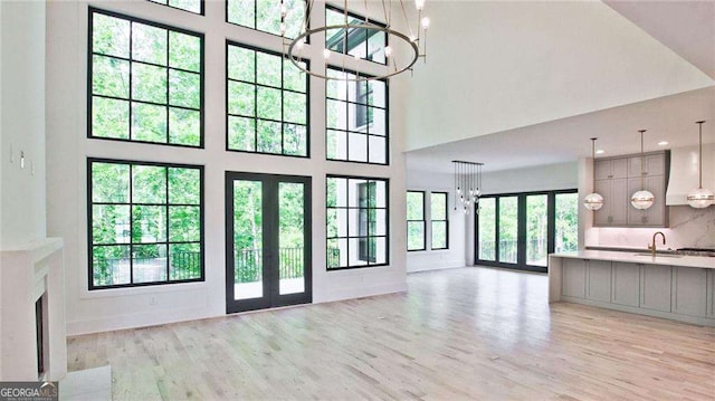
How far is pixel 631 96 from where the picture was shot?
177 inches

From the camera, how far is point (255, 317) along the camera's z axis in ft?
19.1

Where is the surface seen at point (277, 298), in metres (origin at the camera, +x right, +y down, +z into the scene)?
(-1.32, 1.63, 6.43)

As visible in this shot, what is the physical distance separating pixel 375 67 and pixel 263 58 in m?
2.33

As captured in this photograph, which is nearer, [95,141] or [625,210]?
[95,141]

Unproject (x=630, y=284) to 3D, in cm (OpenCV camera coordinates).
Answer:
(429, 132, 611)

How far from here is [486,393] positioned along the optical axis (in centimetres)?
332

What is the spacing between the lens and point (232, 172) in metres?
6.13

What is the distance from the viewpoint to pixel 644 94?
14.4 feet

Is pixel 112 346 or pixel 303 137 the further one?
pixel 303 137

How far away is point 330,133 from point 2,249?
5.32m

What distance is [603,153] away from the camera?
802 centimetres

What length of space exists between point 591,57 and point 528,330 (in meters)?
3.57

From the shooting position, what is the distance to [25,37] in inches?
126

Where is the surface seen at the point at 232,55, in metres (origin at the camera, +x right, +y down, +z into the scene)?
(-2.00, -2.34, 6.26)

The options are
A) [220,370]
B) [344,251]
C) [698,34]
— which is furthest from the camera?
[344,251]

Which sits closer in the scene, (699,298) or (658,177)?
(699,298)

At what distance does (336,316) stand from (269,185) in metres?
2.37

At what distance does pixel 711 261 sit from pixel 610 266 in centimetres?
125

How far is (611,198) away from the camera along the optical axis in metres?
8.34

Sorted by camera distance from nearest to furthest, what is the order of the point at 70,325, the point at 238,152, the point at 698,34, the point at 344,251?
1. the point at 698,34
2. the point at 70,325
3. the point at 238,152
4. the point at 344,251

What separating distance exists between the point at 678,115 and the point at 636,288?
2.66 metres

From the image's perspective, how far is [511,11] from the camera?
573 centimetres
